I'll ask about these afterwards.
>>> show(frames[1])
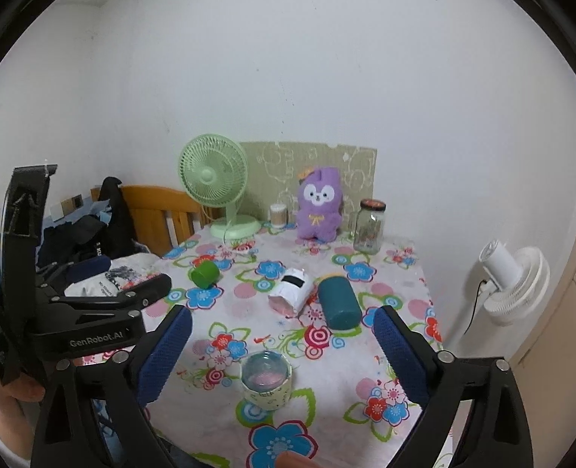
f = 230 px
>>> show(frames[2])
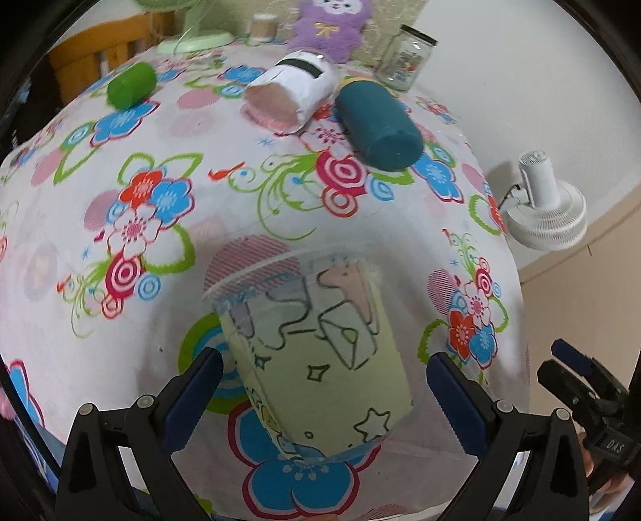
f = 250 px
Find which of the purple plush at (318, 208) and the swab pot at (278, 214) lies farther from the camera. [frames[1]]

the swab pot

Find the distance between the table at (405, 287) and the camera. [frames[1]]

19 in

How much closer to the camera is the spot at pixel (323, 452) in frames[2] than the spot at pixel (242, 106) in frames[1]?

25 in

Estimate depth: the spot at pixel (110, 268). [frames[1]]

26 in

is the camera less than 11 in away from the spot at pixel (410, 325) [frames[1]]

no

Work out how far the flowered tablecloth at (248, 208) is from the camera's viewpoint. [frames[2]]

6 in

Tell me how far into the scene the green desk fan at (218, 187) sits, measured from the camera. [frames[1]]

24 in

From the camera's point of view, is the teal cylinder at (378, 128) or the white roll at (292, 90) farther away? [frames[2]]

the teal cylinder

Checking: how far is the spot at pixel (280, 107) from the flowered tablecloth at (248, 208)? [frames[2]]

4 in

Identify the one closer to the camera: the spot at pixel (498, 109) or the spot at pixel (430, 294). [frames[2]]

the spot at pixel (430, 294)

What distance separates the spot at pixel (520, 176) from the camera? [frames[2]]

23 in

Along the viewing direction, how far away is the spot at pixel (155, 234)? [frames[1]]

40 in

